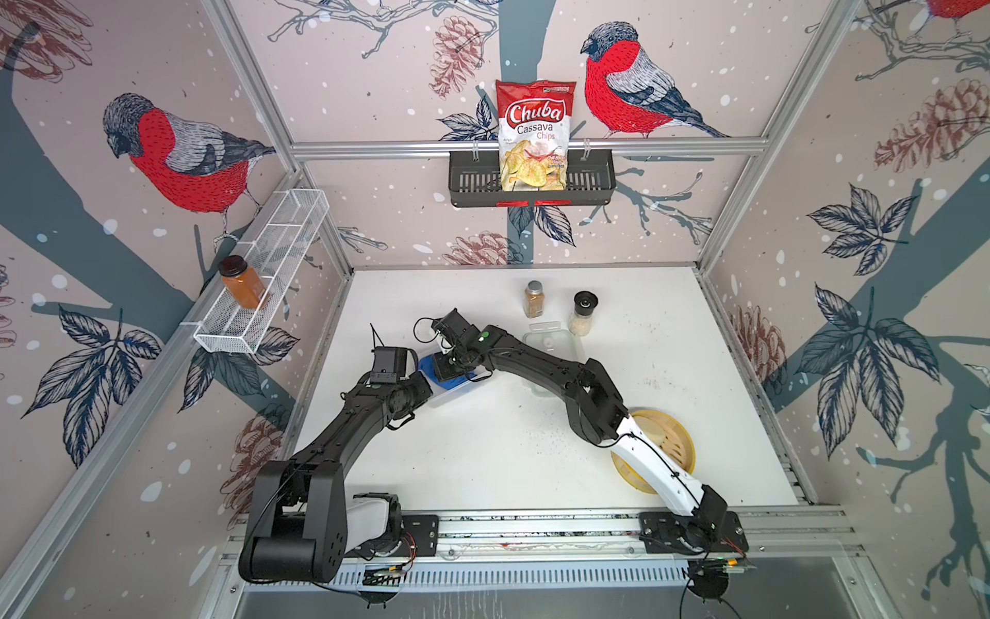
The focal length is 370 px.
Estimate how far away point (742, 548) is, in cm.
72.5
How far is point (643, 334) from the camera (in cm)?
107.0
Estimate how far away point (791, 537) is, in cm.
74.8
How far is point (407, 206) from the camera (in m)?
1.117
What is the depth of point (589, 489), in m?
0.807
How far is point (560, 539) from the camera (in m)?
0.747
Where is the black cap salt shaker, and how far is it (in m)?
(585, 302), 0.988 m
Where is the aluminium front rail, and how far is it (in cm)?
(836, 527), 76.5 cm
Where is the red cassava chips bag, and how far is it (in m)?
(534, 117), 0.865 m
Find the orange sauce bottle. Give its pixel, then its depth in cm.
(241, 282), 67.3 cm
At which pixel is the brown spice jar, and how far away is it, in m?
(534, 297), 1.040 m
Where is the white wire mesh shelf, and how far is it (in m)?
(275, 245), 0.853 m
